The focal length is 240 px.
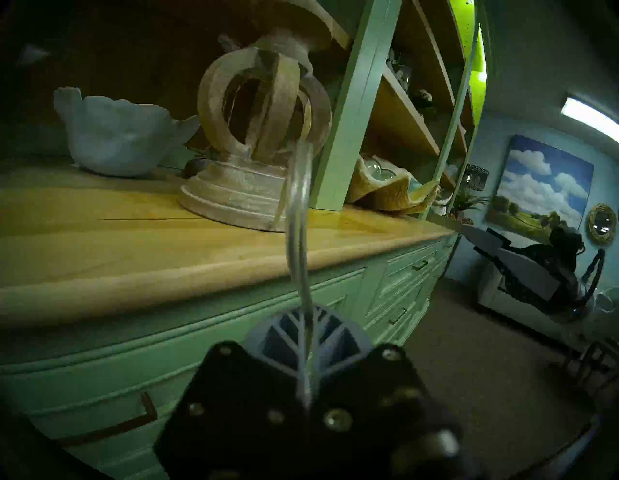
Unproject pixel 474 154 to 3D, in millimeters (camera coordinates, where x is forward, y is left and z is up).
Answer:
(3007, -2327, 1221)

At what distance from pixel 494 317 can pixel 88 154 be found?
10.333 ft

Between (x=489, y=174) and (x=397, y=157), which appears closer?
(x=397, y=157)

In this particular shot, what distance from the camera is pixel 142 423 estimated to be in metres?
0.13

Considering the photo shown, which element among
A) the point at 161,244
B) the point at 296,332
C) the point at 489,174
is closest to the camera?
the point at 296,332

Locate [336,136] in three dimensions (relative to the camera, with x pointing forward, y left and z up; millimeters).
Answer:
(417, -51, 190)

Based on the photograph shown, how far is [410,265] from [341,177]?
36.2 centimetres

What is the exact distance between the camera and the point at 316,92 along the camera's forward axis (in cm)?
22.9

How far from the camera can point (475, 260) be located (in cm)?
295.8

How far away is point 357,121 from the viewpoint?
0.45m

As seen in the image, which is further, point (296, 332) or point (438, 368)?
point (438, 368)

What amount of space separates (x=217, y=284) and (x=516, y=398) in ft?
6.12

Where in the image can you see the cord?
(296, 218)

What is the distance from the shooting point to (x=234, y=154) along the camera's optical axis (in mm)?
223

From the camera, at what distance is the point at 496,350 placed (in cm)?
161.0

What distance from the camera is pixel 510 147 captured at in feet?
8.99

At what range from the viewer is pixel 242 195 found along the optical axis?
21.0cm

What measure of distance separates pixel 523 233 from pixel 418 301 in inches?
107.90
